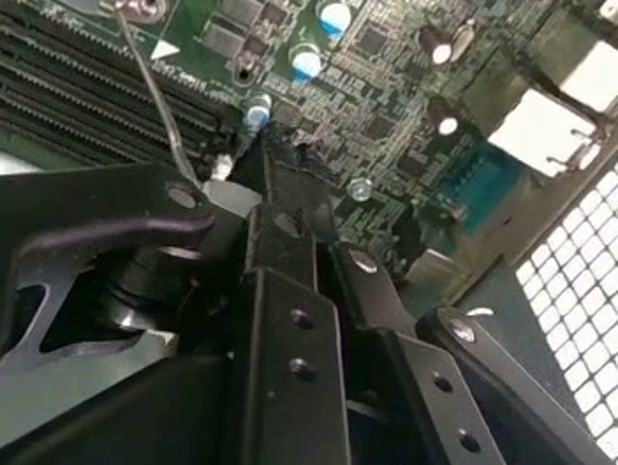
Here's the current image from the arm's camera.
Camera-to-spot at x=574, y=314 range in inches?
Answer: About 6.7in.
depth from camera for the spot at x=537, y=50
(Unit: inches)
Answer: About 7.6in.
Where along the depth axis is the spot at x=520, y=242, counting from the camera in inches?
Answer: About 7.8in.
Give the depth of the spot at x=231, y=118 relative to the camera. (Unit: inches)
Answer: About 8.0in.
